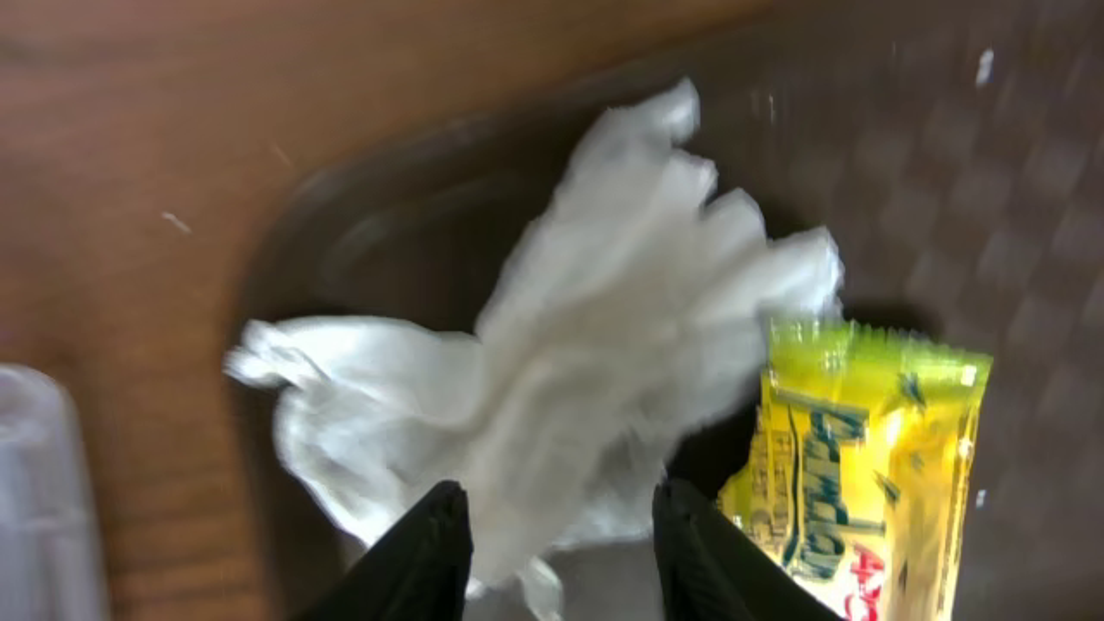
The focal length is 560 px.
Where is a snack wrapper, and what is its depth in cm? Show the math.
Position in the image: (846, 497)
Opposite edges: (751, 455), (967, 489)
Span in pixels = √((967 − 751)² + (489 − 455)²) = 219 px
Physical span ≈ 4.6 cm
Distance from the camera = focal length × physical span / span in pixels = 560 × 4.6 / 219 = 11.8 cm
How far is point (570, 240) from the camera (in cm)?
14.0
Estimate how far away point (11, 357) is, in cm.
17.0
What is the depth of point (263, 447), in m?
0.150
